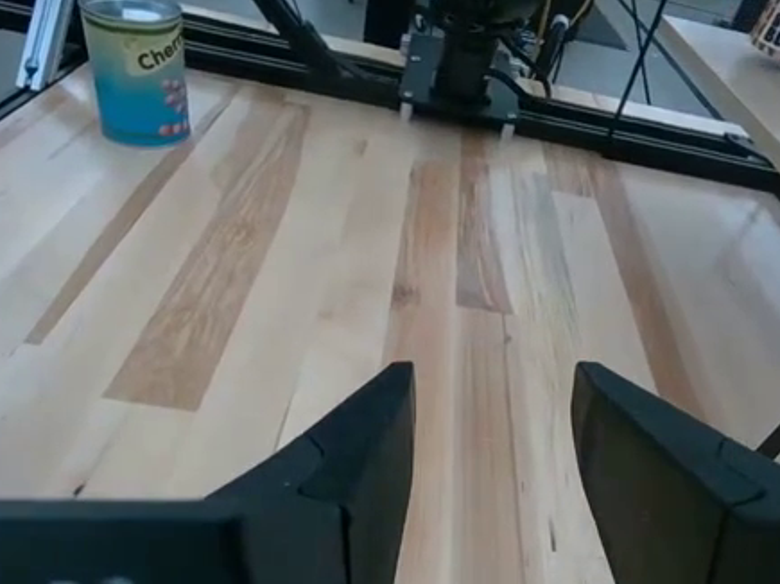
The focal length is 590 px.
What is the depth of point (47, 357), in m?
0.299
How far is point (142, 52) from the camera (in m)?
0.415
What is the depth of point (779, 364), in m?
0.413
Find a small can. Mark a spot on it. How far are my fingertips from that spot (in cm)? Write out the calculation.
Where the fingertips would meet: pixel (499, 389), depth ≈ 10.9 cm
Small can: pixel (131, 20), depth ≈ 40.4 cm
Forward = object depth − fingertip depth = 40.4 − 10.9 = 29.5 cm
Right of the fingertips ≈ -22.8 cm
Down from the fingertips ≈ -20.7 cm
Straight-line distance = √(forward² + right² + down²) = √(29.5² + (-22.8)² + (-20.7)²) = 42.6 cm
